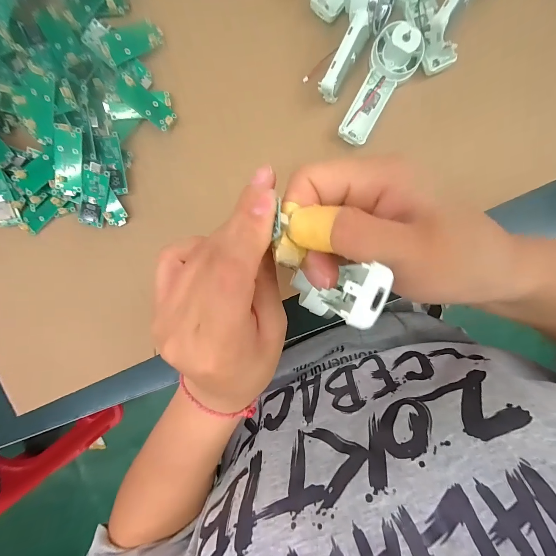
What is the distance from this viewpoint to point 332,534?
137 mm

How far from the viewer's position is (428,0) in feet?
0.724

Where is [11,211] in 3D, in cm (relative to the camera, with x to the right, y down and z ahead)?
(-22.0, -5.5, 22.8)

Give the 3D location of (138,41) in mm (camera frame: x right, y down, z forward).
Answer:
(-111, -187, 219)

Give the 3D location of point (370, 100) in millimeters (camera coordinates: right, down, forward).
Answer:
(78, -150, 233)

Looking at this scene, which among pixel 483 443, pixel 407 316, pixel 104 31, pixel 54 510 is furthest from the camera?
pixel 54 510

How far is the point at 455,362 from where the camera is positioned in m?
0.212

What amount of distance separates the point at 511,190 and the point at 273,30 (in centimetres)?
24.9

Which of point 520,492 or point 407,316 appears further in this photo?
point 407,316

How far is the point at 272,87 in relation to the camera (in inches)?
9.23

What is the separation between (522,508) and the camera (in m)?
0.122

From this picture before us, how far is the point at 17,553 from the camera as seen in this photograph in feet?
3.597

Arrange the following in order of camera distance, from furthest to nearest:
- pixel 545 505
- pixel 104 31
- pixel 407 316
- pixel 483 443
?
pixel 407 316 → pixel 104 31 → pixel 483 443 → pixel 545 505

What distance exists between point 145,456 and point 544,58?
1.550 feet

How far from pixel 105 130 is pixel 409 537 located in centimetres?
32.4

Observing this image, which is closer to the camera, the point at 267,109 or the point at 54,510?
the point at 267,109

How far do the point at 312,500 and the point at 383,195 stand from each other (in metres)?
0.163

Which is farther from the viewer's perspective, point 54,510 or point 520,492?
point 54,510

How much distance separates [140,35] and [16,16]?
3.52 inches

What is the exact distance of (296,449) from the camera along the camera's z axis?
7.19 inches

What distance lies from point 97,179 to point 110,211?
2.6 cm

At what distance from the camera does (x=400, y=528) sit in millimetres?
132

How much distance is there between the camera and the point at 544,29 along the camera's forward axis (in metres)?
0.233
